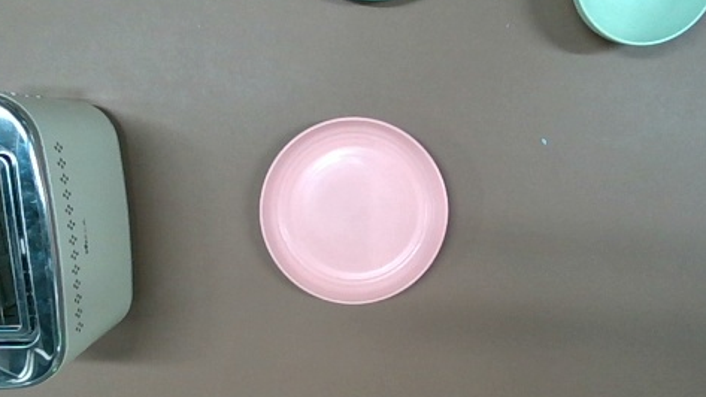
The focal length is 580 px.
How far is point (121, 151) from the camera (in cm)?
62.4
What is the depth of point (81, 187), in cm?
51.5
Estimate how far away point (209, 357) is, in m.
0.666
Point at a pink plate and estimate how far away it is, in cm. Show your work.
Pixel: (354, 209)
Edge pixels: (258, 211), (448, 211)
Size in the image = 448 - 258 = 190 px
True size ≈ 20.3 cm
Depth = focal length * true size / size in the image = 580 * 20.3 / 190 = 62.0 cm
